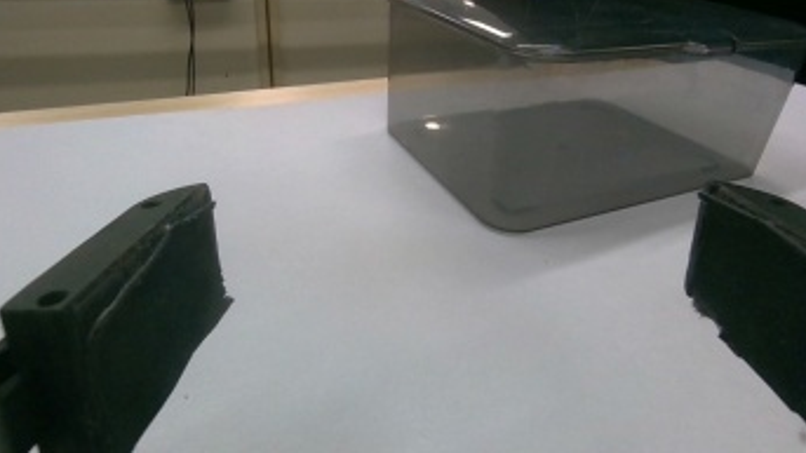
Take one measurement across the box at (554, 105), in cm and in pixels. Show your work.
True size ≈ 25.4 cm
Opposite edges: (388, 105), (783, 105)
Size in the image = 783 − 388 = 395 px
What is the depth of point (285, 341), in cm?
20.0
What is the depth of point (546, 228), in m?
0.281
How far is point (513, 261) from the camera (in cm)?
25.3
